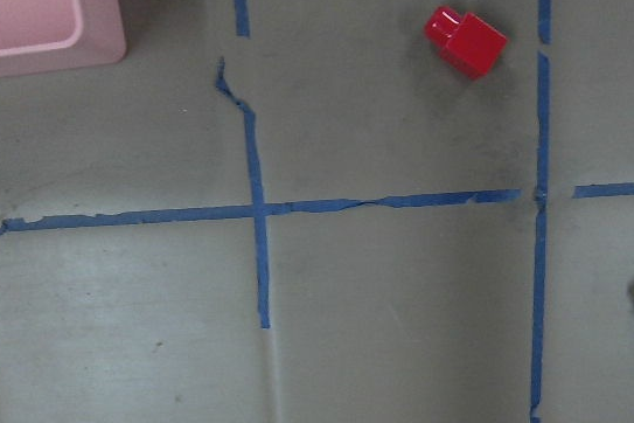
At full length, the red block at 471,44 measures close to 6 centimeters.
